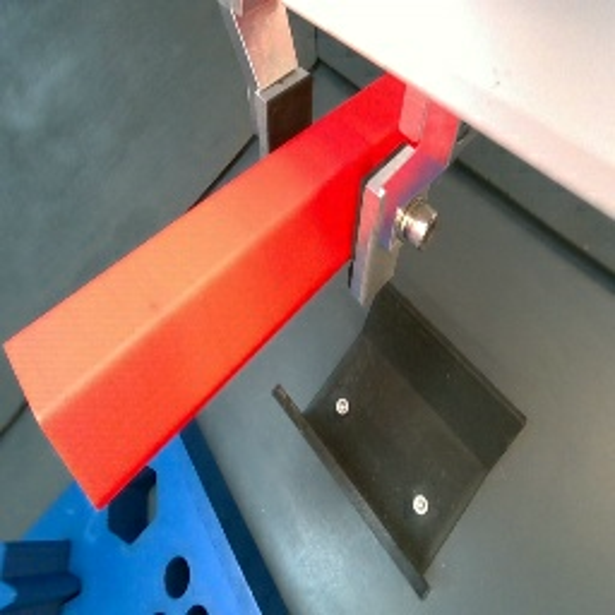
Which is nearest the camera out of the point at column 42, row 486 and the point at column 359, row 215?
The point at column 359, row 215

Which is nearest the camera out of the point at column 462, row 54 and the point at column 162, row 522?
The point at column 462, row 54

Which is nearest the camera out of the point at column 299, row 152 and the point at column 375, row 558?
The point at column 299, row 152

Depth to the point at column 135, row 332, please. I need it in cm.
9.1 centimetres

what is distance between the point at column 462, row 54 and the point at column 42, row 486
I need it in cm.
41.6 centimetres

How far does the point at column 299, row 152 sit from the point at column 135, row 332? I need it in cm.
7.2 centimetres

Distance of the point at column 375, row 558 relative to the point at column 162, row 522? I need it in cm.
15.1 centimetres

